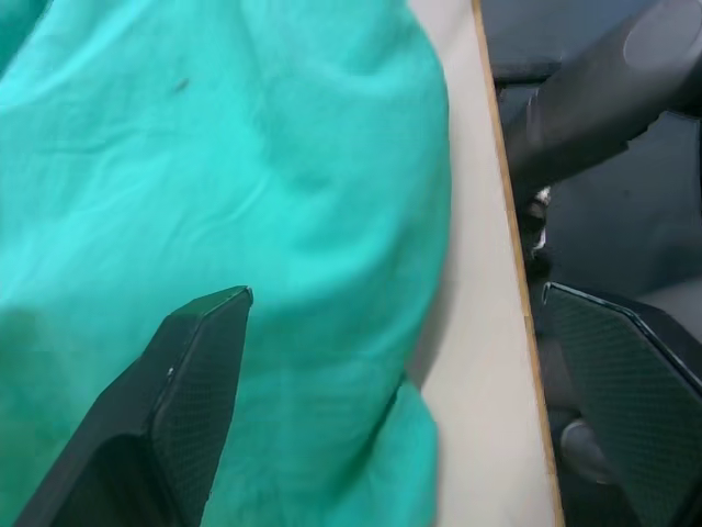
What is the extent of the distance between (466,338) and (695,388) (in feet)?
0.397

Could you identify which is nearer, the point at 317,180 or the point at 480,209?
the point at 317,180

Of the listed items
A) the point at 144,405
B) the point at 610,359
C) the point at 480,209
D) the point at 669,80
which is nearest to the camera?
the point at 144,405

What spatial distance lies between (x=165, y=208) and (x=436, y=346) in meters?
0.118

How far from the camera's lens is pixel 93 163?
0.151 meters

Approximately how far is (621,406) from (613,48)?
339 millimetres

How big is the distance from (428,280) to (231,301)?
77 mm

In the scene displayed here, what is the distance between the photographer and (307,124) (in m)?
0.146

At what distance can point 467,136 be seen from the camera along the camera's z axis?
0.213 metres

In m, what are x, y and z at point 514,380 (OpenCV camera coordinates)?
(0.066, 0.048, 0.174)

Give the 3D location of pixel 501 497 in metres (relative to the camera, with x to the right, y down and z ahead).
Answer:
(0.057, 0.088, 0.160)

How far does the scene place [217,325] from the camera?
0.081 meters

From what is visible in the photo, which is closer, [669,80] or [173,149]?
[173,149]

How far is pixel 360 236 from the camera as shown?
0.448 feet

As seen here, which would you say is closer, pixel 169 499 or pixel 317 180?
pixel 169 499

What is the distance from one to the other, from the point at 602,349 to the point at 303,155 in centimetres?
10.4

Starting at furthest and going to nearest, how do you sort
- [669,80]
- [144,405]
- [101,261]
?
[669,80] > [101,261] > [144,405]

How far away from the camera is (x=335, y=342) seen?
137 mm

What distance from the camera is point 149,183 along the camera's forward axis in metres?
0.148

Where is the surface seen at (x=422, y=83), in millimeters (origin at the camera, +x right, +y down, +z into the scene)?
(26, -64, 155)

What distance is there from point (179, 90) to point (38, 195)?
0.061m

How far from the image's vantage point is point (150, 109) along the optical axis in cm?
16.0

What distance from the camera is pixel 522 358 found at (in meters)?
0.177
